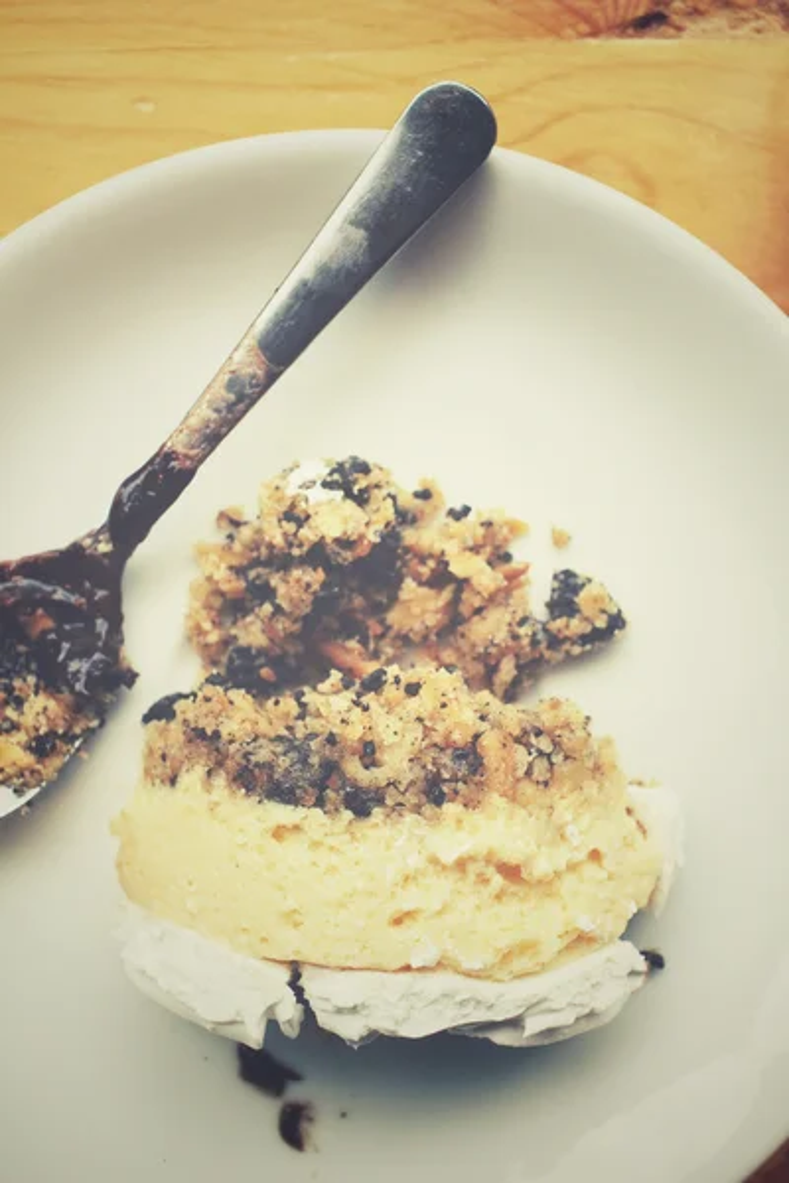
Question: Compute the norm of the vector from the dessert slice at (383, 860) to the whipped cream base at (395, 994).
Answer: approx. 23 millimeters

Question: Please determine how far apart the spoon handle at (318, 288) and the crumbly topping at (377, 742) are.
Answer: approx. 90 millimeters

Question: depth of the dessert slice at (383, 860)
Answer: approx. 270 millimeters

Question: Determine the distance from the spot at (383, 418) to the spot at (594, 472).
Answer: approx. 44 millimeters

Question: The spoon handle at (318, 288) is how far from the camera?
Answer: approx. 297 millimeters

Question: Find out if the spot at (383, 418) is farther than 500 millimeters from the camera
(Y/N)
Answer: N

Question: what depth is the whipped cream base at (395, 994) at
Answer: approx. 266 millimeters

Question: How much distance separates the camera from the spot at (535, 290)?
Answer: approx. 309 millimeters

